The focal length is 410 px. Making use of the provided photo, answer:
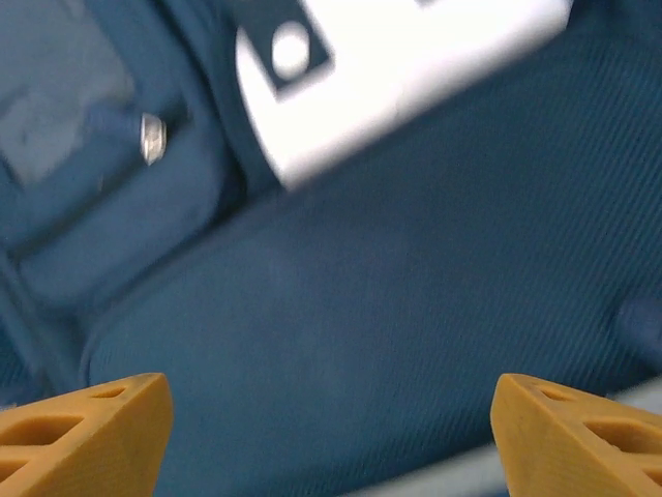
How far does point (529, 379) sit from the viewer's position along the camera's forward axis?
8.7 cm

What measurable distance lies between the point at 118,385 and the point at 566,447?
0.09 metres

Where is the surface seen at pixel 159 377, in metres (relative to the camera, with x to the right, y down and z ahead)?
(-0.039, 0.029, 0.090)

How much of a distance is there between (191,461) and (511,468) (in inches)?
4.76

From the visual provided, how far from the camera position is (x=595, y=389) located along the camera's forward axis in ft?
0.40

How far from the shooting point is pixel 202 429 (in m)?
0.15

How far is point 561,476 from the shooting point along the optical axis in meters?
0.07

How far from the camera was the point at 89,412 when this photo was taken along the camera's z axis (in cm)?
7.2

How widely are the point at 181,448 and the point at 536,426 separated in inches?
5.25

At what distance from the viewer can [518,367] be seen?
0.13 metres

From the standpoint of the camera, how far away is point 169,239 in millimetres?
159

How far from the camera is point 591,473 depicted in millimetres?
61

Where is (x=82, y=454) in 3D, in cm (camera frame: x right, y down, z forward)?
(-4.0, 3.3, 6.4)

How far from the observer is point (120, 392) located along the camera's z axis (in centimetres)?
8.0

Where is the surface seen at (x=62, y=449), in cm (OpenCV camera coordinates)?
(-4.1, 3.1, 6.1)
